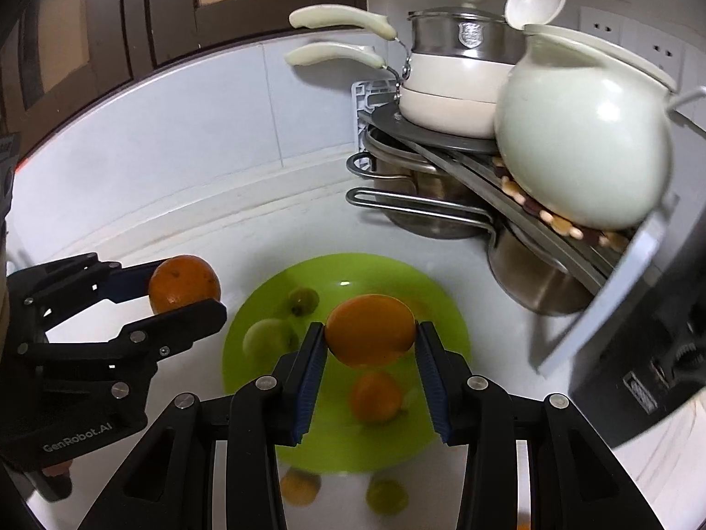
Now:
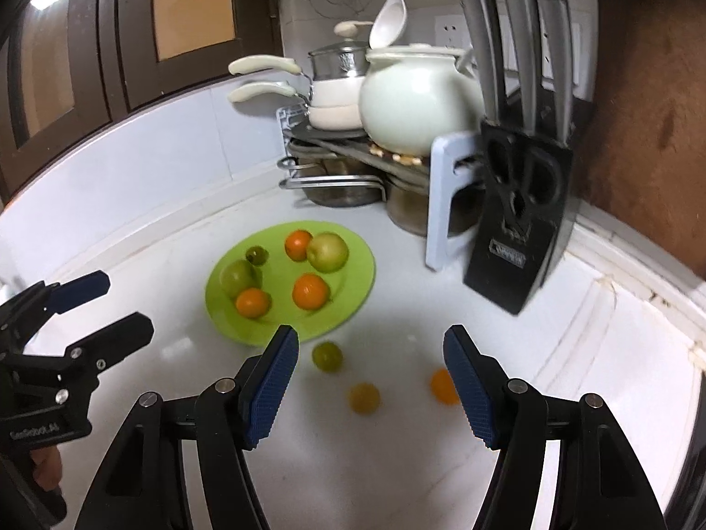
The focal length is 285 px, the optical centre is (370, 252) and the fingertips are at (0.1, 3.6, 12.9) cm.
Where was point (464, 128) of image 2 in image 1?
[655, 205]
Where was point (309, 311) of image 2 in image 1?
[368, 424]
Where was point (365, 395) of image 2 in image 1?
out of view
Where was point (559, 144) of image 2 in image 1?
out of view
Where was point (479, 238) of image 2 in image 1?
[612, 357]
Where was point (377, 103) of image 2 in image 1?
[534, 117]
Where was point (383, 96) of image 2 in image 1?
[547, 109]
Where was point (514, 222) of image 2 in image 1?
[669, 367]
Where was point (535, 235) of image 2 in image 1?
[681, 389]
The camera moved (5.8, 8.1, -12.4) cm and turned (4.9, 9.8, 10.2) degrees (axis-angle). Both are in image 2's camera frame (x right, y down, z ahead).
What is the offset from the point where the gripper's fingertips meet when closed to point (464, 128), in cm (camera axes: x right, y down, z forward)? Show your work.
Same point in image 1: (655, 205)
Lens distortion: too large to triangulate
Estimated depth ≈ 27.1 cm
Right of the camera ≈ 10.0 cm
Down from the camera ≈ -13.3 cm
From the fingertips = (right, down, depth) − fingertips = (10.0, -13.3, 27.1) − (0.1, 3.6, 12.9) = (9.9, -16.9, 14.2) cm
Between the fingers? no
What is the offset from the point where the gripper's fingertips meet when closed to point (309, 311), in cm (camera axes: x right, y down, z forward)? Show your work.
Same point in image 1: (368, 424)
Lens distortion: too large to triangulate
Estimated depth ≈ 30.8 cm
Right of the camera ≈ -6.9 cm
Down from the camera ≈ 6.5 cm
From the fingertips = (right, down, depth) − fingertips = (-6.9, 6.5, 30.8) − (0.1, 3.6, 12.9) = (-7.0, 2.9, 17.9) cm
Between the fingers? no
